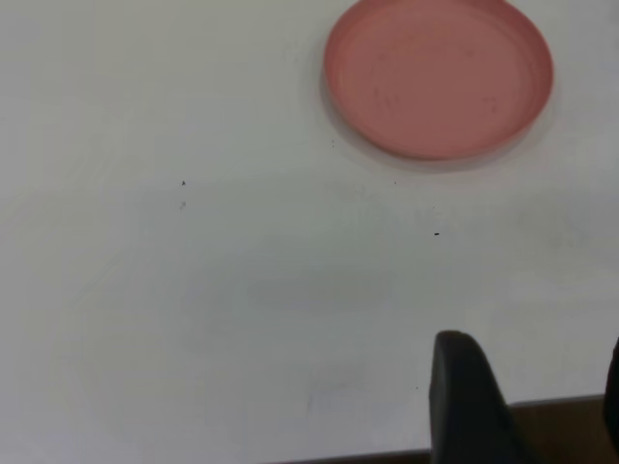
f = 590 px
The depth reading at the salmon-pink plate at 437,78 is 21 inches.
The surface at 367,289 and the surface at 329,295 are 1 inch apart.
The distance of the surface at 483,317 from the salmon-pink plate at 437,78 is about 9 inches.
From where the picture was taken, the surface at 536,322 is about 17 inches away.
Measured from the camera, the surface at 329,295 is 18 inches away.
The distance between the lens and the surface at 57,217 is 19 inches.
